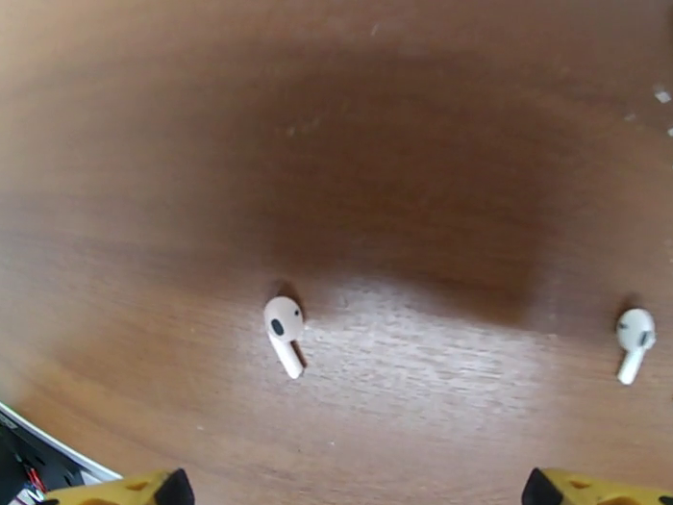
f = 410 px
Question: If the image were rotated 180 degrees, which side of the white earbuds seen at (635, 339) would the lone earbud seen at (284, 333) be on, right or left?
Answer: Right

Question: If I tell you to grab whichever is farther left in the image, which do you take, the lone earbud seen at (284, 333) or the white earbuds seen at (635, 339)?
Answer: The lone earbud

